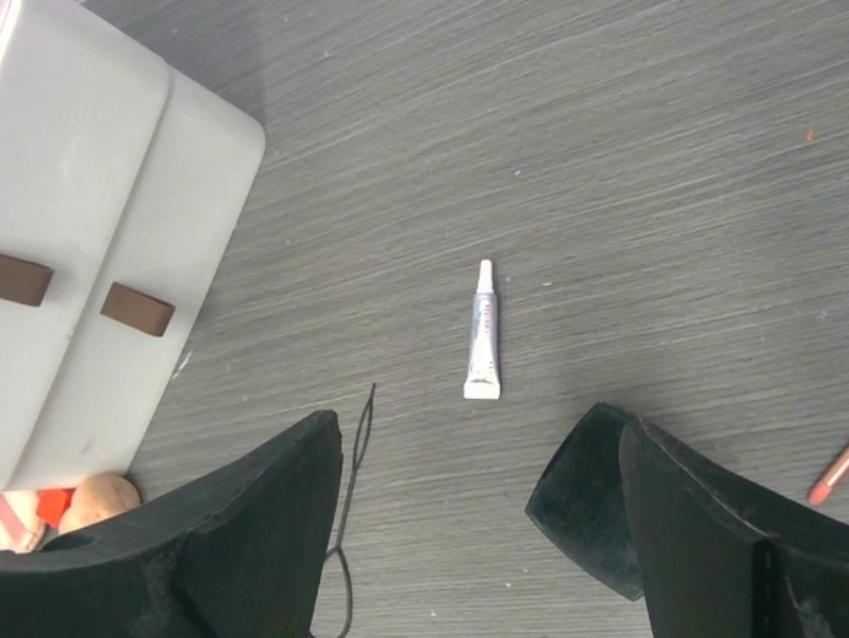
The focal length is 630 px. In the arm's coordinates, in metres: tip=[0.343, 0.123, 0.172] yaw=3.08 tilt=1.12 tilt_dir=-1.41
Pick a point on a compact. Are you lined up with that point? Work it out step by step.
Compact: at (580, 500)
Going straight down, the gripper lands at: (625, 455)
Gap right in the image: about -0.017 m
Gap up in the image: about -0.020 m
Image right, in the arm's axes = (cos(yaw), sin(yaw)) = (cos(3.08), sin(3.08)) = (-0.998, 0.062)
Image up, in the arm's axes = (-sin(yaw), cos(yaw)) = (-0.062, -0.998)
Move = gap right * image right + gap up * image up = -0.017 * (-0.998, 0.062) + (-0.020) * (-0.062, -0.998) = (0.018, 0.019) m
Target = tip + move = (0.343, 0.123) + (0.018, 0.019) = (0.361, 0.142) m
Length of the move = sqrt(0.018^2 + 0.019^2) = 0.026 m
Lined up (within 0.02 m)? 0.026 >= 0.02, so no
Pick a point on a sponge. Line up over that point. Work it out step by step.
Sponge: at (105, 496)
Going straight down, the gripper lands at: (625, 455)
Gap right in the image: about -0.321 m
Gap up in the image: about -0.021 m
Image right, in the arm's axes = (cos(yaw), sin(yaw)) = (cos(3.08), sin(3.08)) = (-0.998, 0.062)
Image up, in the arm's axes = (-sin(yaw), cos(yaw)) = (-0.062, -0.998)
Move = gap right * image right + gap up * image up = -0.321 * (-0.998, 0.062) + (-0.021) * (-0.062, -0.998) = (0.322, 0.001) m
Target = tip + move = (0.343, 0.123) + (0.322, 0.001) = (0.665, 0.124) m
Length of the move = sqrt(0.322^2 + 0.001^2) = 0.322 m
Lined up before the move (within 0.02 m)? 0.322 >= 0.02, so no
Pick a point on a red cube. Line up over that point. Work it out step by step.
Red cube: at (55, 505)
Going straight down, the gripper lands at: (625, 455)
Gap right in the image: about -0.368 m
Gap up in the image: about -0.027 m
Image right, in the arm's axes = (cos(yaw), sin(yaw)) = (cos(3.08), sin(3.08)) = (-0.998, 0.062)
Image up, in the arm's axes = (-sin(yaw), cos(yaw)) = (-0.062, -0.998)
Move = gap right * image right + gap up * image up = -0.368 * (-0.998, 0.062) + (-0.027) * (-0.062, -0.998) = (0.369, 0.004) m
Target = tip + move = (0.343, 0.123) + (0.369, 0.004) = (0.712, 0.127) m
Length of the move = sqrt(0.369^2 + 0.004^2) = 0.369 m
Lined up before the move (within 0.02 m)? 0.369 >= 0.02, so no
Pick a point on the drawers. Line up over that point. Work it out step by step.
Drawers: at (29, 203)
Going straight down, the gripper lands at: (625, 455)
Gap right in the image: about -0.253 m
Gap up in the image: about 0.120 m
Image right, in the arm's axes = (cos(yaw), sin(yaw)) = (cos(3.08), sin(3.08)) = (-0.998, 0.062)
Image up, in the arm's axes = (-sin(yaw), cos(yaw)) = (-0.062, -0.998)
Move = gap right * image right + gap up * image up = -0.253 * (-0.998, 0.062) + 0.120 * (-0.062, -0.998) = (0.245, -0.135) m
Target = tip + move = (0.343, 0.123) + (0.245, -0.135) = (0.588, -0.012) m
Length of the move = sqrt(0.245^2 + (-0.135)^2) = 0.280 m
Lined up before the move (within 0.02 m)? 0.280 >= 0.02, so no
